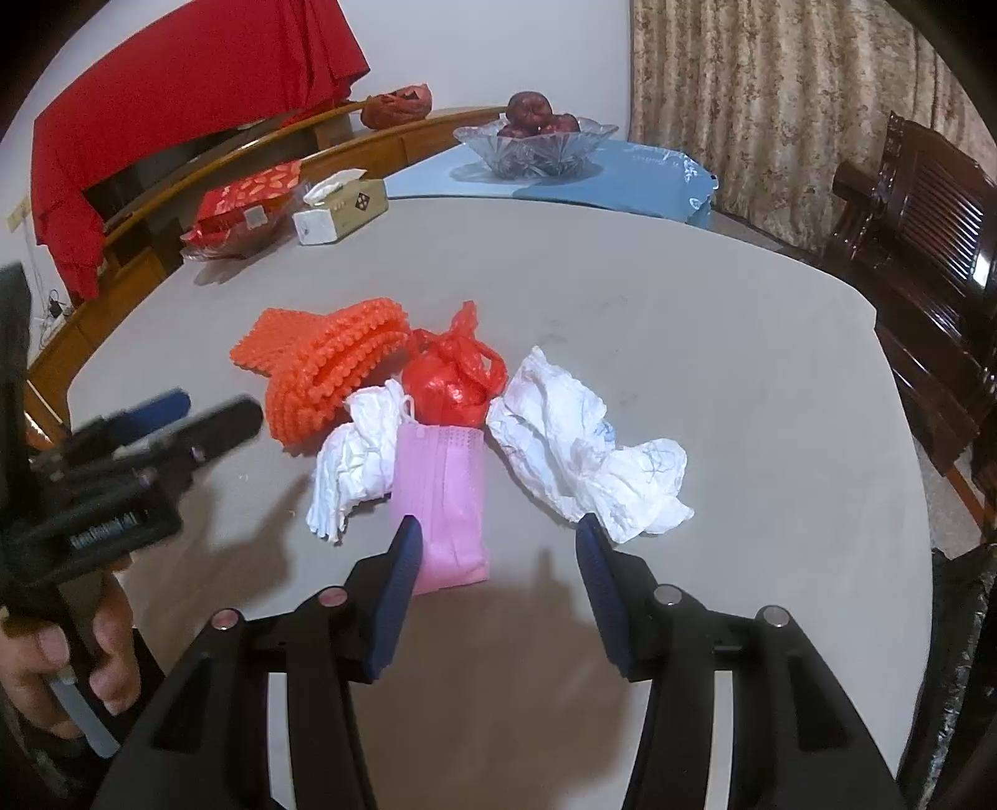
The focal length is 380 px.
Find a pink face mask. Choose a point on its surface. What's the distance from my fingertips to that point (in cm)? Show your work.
Where the fingertips would meet: pixel (502, 530), depth ≈ 12.9 cm
Pink face mask: pixel (437, 488), depth ≈ 16.4 cm
Ahead = object depth - fingertip depth = 16.4 - 12.9 = 3.5 cm
Right of the fingertips ≈ -2.8 cm
Down from the fingertips ≈ -0.9 cm
Distance = √(ahead² + right² + down²) = √(3.5² + (-2.8)² + (-0.9)²) = 4.6 cm
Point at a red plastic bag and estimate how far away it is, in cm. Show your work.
Pixel: (448, 378)
Edges: (410, 395), (495, 352)
Span in the image = √((495 - 410)² + (395 - 352)²) = 95 px
Real span ≈ 5.2 cm
Depth = focal length × real span / span in the image = 380 × 5.2 / 95 = 20.8 cm
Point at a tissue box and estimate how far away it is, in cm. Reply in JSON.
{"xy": [351, 206], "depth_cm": 42.9}
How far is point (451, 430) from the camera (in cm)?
18.4
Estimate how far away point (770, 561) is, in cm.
14.6
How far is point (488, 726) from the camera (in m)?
0.120
